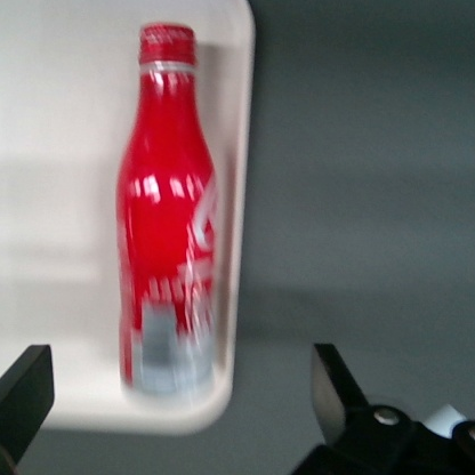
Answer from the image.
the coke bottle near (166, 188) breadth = 5.0 cm
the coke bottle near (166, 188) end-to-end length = 18.9 cm
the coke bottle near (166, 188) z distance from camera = 21.2 cm
